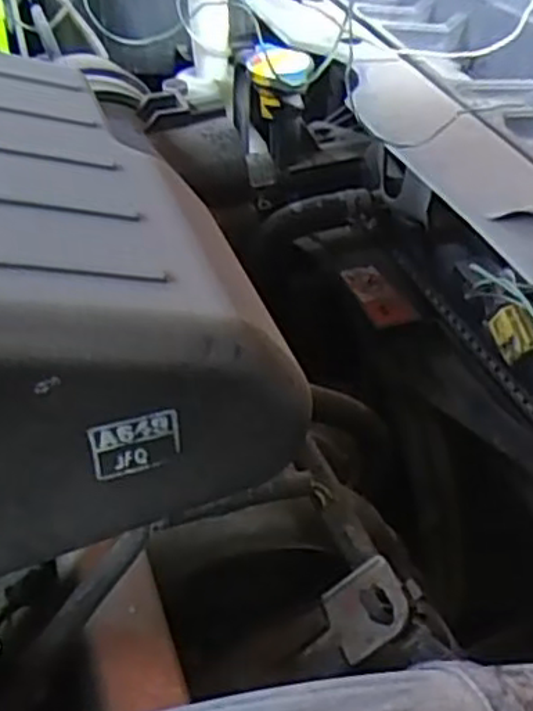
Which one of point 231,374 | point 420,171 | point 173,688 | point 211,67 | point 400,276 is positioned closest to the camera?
point 231,374

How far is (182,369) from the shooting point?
0.629 ft

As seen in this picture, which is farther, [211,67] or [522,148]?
[211,67]

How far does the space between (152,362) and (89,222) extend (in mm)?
48

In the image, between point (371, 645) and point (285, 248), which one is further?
point (285, 248)

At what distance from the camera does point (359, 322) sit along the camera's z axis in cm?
55.8

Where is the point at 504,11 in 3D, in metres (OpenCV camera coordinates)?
(0.183, -0.263, 0.626)

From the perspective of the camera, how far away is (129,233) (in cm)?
21.7

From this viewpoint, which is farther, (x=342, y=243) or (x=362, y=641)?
(x=342, y=243)

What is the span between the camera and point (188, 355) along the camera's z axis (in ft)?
0.630

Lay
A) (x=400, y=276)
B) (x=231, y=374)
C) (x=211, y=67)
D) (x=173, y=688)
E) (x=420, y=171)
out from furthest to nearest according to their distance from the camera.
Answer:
(x=211, y=67) → (x=400, y=276) → (x=420, y=171) → (x=173, y=688) → (x=231, y=374)

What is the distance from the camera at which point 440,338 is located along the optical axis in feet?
1.671

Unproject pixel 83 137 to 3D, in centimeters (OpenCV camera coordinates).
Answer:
(-5.7, -6.8, 25.6)

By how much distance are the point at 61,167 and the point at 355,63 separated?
37.2 centimetres

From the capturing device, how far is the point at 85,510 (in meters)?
0.210

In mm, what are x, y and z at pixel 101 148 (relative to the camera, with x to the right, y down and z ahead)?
(-50, -63, 252)

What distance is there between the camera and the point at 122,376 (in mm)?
186

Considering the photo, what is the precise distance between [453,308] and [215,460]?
0.329 metres

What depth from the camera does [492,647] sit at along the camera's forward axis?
48.9 cm

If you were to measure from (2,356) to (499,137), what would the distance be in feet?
1.246

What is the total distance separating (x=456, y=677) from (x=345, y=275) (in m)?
0.412

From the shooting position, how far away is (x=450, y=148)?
456 millimetres

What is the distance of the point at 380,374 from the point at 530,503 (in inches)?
4.89
